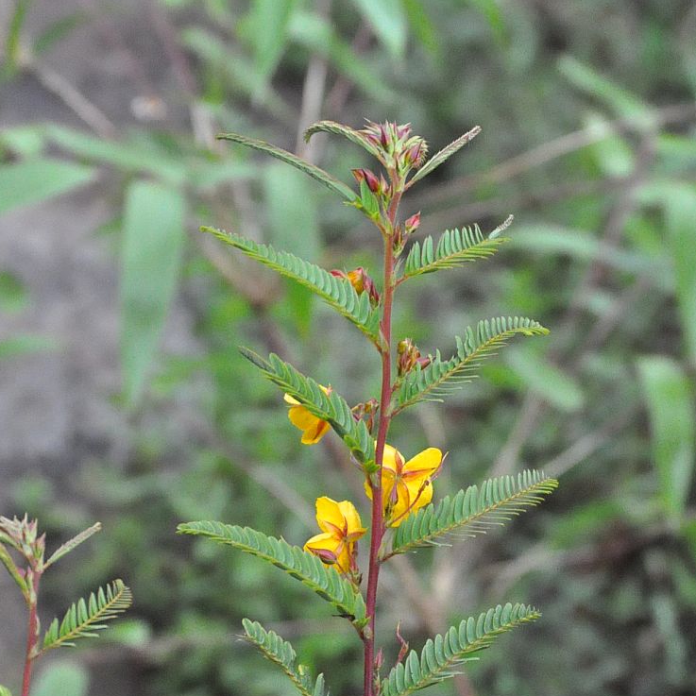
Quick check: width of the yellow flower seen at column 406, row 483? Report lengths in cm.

1.5 cm

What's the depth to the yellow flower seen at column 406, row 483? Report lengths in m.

0.423 m

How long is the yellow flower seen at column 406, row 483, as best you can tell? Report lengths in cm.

2.3 cm

